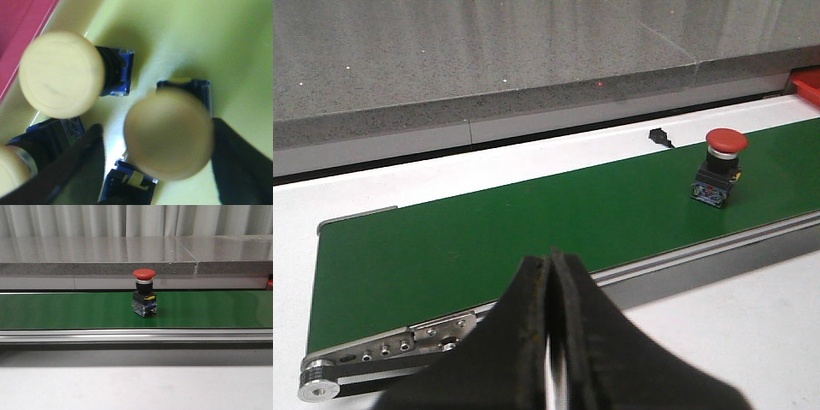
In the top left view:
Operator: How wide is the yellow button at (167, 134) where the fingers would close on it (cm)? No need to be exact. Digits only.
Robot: 4
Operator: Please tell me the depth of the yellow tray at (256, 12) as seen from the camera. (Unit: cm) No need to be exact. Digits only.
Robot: 18
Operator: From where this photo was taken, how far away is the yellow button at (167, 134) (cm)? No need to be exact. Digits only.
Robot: 11
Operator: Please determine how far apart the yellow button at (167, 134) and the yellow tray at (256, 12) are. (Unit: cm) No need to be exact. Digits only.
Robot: 11
